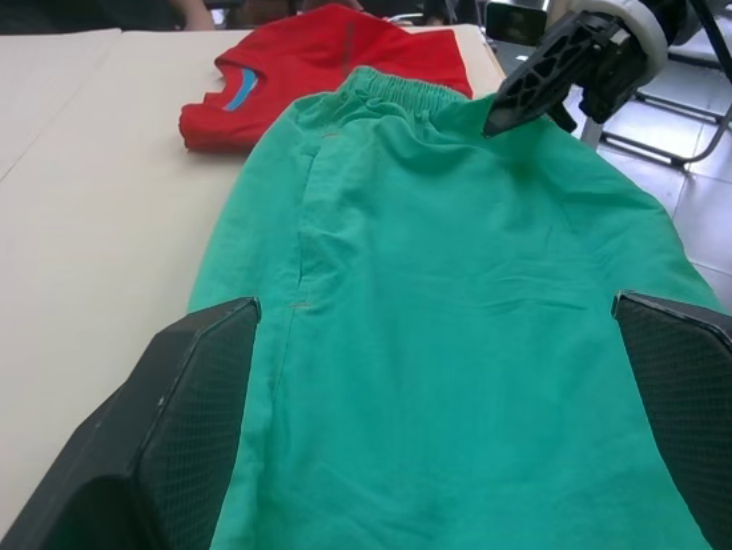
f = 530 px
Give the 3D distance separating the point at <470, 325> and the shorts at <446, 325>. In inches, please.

0.4 inches

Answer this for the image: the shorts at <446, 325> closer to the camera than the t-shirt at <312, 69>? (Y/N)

Y

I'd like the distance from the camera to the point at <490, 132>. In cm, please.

32.4 centimetres

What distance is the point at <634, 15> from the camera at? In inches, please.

11.1 inches

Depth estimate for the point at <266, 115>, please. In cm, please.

39.3 centimetres

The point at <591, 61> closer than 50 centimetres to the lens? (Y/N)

Y

